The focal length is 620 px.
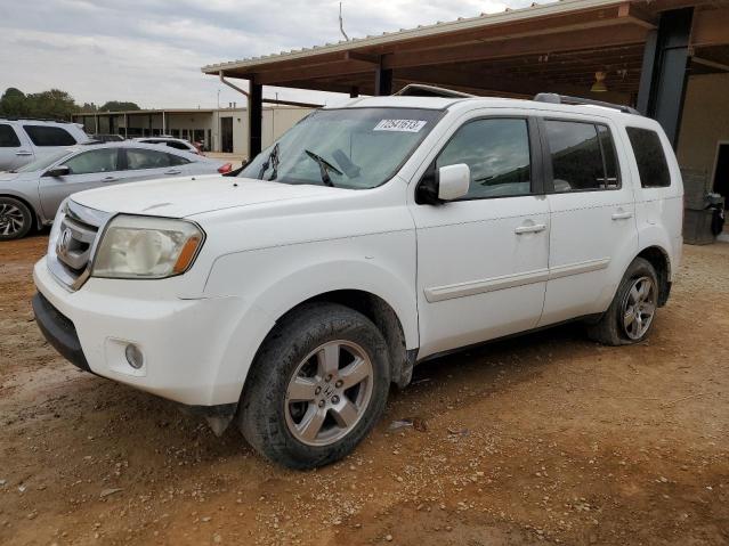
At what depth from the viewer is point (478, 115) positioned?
146 inches

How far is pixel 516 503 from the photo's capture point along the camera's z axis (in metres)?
2.84

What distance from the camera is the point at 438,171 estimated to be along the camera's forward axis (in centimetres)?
325

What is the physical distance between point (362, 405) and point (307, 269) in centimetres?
82

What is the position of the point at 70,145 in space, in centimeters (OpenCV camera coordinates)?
(-580, -252, 1220)

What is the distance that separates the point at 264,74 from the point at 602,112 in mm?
13492

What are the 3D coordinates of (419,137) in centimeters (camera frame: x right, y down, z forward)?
(31, -76, 347)

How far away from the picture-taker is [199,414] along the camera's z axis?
2666mm

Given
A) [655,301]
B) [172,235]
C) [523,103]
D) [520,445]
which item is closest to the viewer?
[172,235]

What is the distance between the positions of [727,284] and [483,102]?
5483 mm

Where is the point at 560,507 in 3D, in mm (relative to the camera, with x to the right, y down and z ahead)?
(893, 1069, 2811)

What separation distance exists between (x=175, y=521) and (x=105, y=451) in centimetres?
75

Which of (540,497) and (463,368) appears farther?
(463,368)

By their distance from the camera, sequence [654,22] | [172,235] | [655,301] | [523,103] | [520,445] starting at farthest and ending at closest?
[654,22]
[655,301]
[523,103]
[520,445]
[172,235]

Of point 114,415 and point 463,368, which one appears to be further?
point 463,368

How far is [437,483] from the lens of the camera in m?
2.98

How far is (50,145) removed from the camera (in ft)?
39.8

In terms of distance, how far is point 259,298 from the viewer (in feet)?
8.74

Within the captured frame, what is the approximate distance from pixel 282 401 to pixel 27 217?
27.2ft

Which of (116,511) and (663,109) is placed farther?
(663,109)

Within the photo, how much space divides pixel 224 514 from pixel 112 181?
8.17 metres

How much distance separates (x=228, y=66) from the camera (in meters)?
15.9

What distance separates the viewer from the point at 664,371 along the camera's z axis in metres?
4.61
